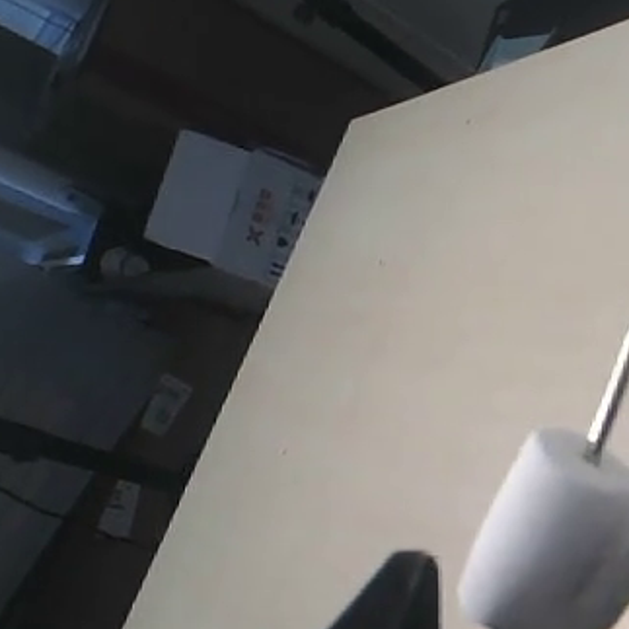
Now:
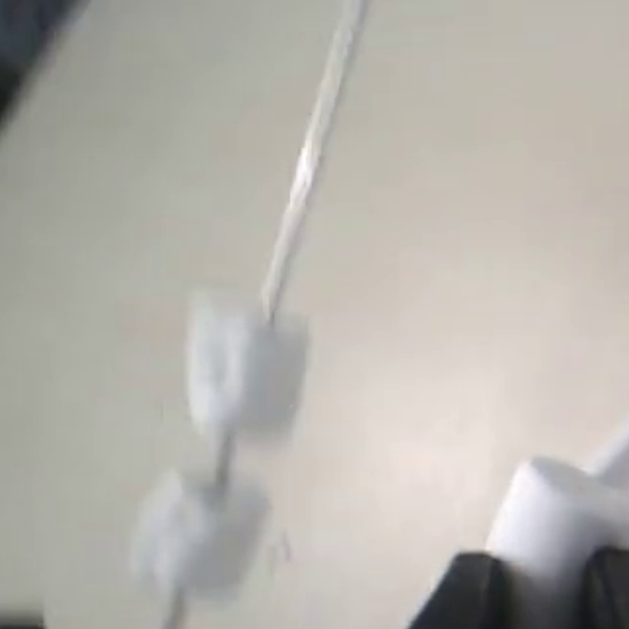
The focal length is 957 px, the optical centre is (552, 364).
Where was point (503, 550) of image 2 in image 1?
moved
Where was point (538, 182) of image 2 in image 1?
out of view
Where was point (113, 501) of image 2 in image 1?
out of view
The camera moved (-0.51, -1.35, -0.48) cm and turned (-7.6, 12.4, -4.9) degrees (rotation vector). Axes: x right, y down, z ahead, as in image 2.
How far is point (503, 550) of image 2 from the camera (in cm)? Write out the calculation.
In image 1: it moved, so can't triangulate
Estimated depth ≈ 11.9 cm
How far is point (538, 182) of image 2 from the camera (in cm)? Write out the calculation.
In image 1: out of view, so can't triangulate
Estimated depth ≈ 43.0 cm
